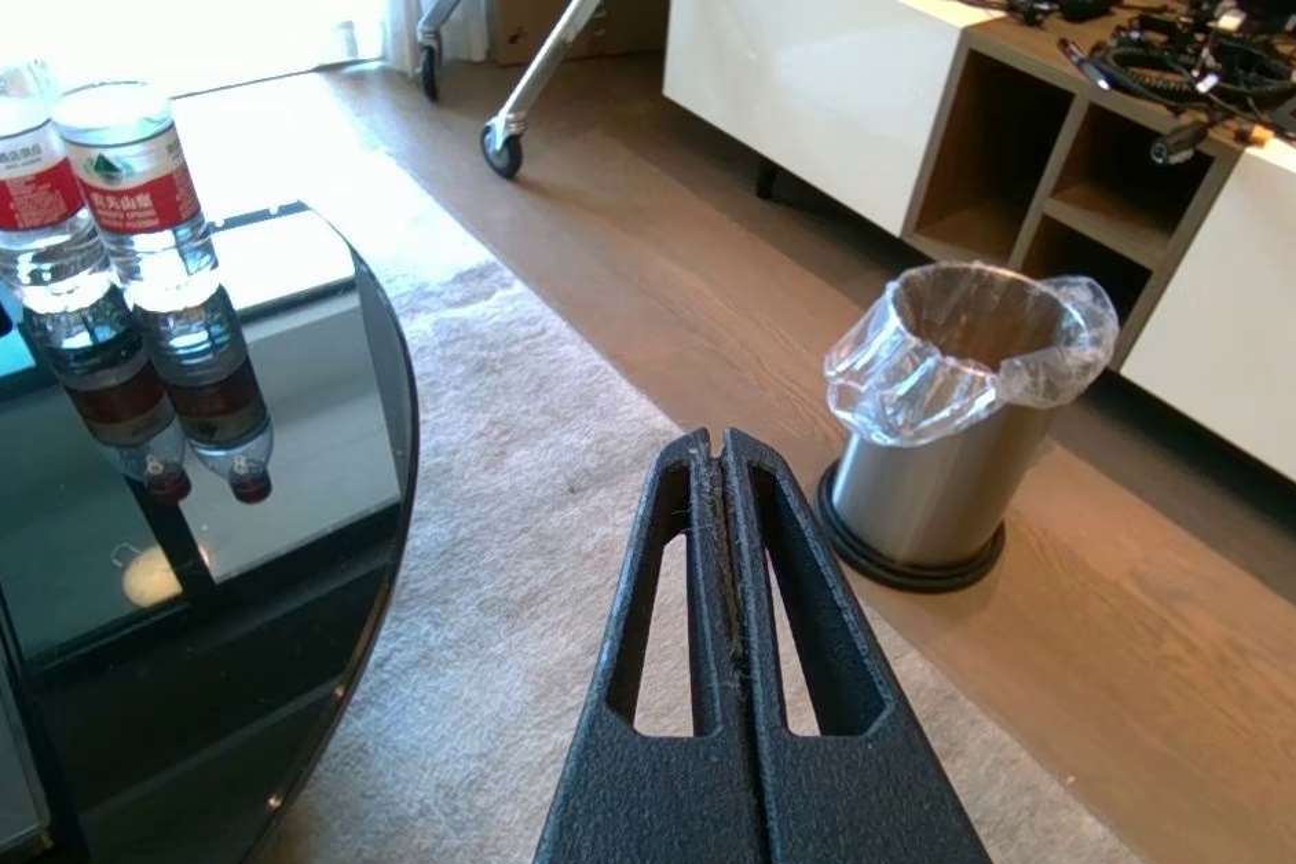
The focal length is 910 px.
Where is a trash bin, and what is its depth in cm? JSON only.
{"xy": [922, 396], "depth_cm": 82.8}
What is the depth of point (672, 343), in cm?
135.5
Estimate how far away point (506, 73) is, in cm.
202.5
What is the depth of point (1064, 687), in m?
0.971
